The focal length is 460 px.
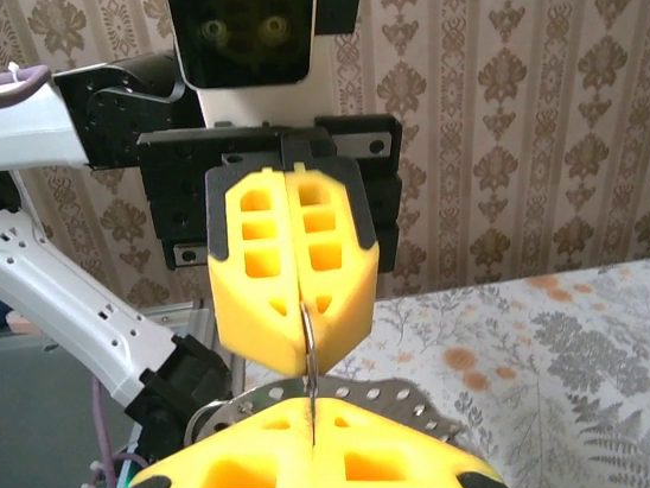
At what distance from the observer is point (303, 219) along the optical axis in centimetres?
14.3

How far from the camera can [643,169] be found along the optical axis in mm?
740

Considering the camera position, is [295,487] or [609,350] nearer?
[295,487]

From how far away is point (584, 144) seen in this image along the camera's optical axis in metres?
0.71

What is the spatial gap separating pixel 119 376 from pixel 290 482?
0.37m

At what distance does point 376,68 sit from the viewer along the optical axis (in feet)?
2.04

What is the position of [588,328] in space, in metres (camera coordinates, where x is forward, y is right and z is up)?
(0.608, 0.341, -0.109)

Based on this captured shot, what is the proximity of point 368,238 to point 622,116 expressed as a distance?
0.72m

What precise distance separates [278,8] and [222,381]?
1.176 feet

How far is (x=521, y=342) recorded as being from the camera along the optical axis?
598 millimetres

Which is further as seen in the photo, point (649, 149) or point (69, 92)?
point (649, 149)

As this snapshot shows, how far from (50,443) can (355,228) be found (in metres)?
0.56

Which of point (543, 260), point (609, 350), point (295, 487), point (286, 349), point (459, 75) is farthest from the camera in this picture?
point (543, 260)

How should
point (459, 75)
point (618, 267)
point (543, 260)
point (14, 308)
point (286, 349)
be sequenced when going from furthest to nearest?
point (543, 260) > point (618, 267) > point (459, 75) > point (14, 308) > point (286, 349)

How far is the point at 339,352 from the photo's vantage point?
0.429ft

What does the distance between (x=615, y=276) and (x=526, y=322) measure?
0.607 ft

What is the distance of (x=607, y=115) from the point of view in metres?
0.69

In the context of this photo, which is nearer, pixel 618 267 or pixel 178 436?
pixel 178 436

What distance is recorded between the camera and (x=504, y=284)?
71.0 cm

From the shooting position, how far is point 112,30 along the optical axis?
0.56m

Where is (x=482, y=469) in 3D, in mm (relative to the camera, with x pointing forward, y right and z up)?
(65, 22, -32)

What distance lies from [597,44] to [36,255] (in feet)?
2.38

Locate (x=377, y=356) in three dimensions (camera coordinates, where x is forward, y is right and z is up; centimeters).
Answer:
(60.0, 6.8, -14.5)
